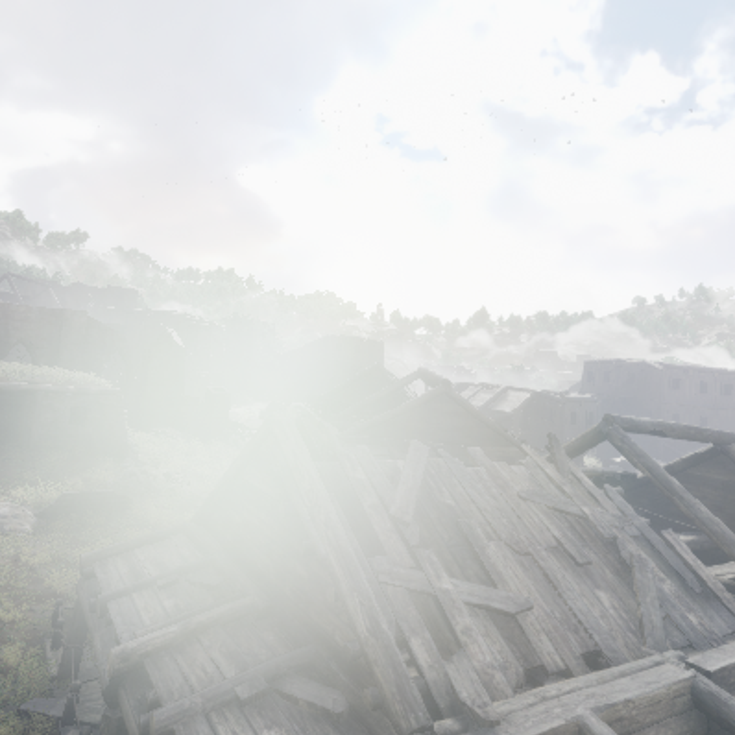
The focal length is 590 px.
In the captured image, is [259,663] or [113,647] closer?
[259,663]

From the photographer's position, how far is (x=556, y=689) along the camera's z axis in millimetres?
8587

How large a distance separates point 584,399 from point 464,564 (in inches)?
1481

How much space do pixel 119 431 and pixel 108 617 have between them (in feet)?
56.5

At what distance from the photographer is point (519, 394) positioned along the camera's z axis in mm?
45183

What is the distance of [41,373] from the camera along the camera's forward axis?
2537cm

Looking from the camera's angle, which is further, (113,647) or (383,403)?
(383,403)

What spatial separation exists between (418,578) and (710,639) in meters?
5.28

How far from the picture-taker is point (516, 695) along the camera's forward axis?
27.6ft

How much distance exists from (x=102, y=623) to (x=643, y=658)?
9.17 metres

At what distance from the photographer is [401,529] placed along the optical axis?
990 cm

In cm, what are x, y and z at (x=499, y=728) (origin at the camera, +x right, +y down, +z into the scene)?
(153, 427, 766)

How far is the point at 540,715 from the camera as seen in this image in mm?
8007

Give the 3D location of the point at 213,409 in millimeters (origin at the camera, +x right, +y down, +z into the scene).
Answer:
(-10378, 2691, 38969)

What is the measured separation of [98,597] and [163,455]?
18360mm

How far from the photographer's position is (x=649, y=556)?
475 inches

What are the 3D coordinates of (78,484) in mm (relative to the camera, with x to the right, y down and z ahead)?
(-11184, 4476, 22411)

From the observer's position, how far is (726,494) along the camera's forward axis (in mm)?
18097

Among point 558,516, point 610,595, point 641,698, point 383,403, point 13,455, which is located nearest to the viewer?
point 641,698

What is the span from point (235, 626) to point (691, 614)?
25.6ft

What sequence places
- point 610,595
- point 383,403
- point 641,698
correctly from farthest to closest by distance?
point 383,403 > point 610,595 > point 641,698

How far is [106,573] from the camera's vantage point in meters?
12.4

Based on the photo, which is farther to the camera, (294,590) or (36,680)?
(36,680)
